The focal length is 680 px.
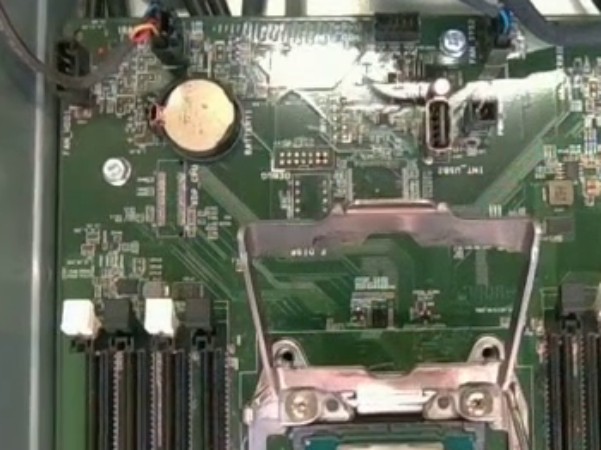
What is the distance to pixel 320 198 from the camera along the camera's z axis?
191 mm

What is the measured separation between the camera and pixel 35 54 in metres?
0.19

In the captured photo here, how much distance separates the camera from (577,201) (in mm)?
184

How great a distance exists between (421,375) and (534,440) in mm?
36

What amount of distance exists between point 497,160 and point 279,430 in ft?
0.31

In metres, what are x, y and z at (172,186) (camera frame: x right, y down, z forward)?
(-0.035, -0.011, 0.196)

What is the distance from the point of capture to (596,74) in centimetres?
18.7

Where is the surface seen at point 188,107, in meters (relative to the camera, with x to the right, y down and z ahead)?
(-0.030, -0.032, 0.192)

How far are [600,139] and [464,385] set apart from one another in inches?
3.12

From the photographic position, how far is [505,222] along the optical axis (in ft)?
0.60

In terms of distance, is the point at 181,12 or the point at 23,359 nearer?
the point at 23,359

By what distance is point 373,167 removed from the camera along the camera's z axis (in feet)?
0.63

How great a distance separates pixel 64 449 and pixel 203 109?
9.9cm

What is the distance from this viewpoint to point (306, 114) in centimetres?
19.4

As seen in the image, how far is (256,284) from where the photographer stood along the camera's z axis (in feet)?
0.62

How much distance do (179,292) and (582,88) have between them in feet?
0.42

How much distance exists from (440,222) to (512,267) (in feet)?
0.08

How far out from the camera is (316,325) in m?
0.19

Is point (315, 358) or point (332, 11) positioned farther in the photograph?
point (332, 11)

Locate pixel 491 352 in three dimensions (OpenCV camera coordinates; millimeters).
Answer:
(52, 35, 181)
